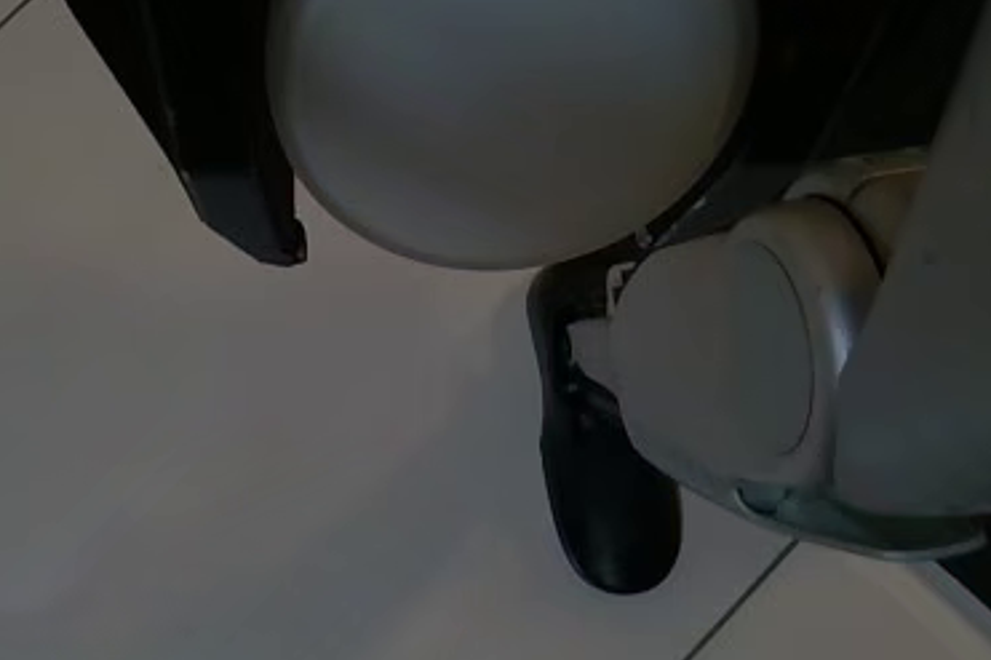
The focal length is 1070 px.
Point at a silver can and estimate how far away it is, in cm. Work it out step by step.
Pixel: (508, 25)
Edge pixels: (271, 0), (754, 0)
Size in the image = 754 - 271 = 483 px
Physical size ≈ 3.4 cm
Distance = focal length × physical size / size in the image = 1070 × 3.4 / 483 = 7.5 cm
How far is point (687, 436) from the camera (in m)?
0.336
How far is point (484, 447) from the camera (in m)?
0.575
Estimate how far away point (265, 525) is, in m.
0.571
